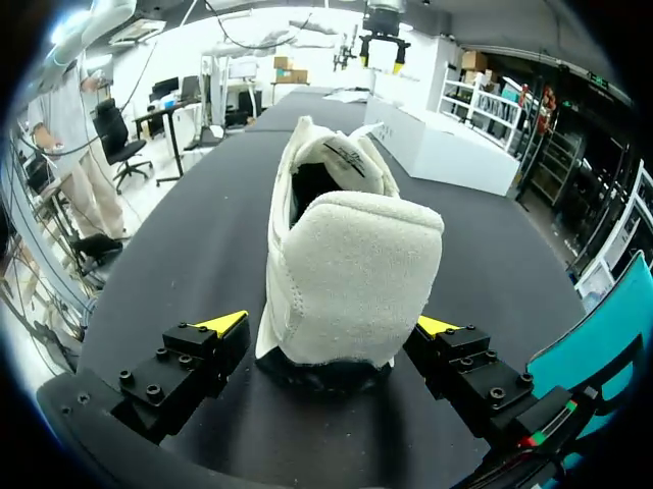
- Estimate how far from the lens pixel column 248, row 180 is.
- Around 28.7 cm.
- Am I right that pixel column 412, row 140 is closer to the camera than pixel column 282, row 92, or not? Answer yes or no.
- Yes.
- What's the depth to pixel column 386, row 82?
- Around 311.0 cm.
- Give me the depth of pixel column 400, row 111.
- Around 36.9 cm.
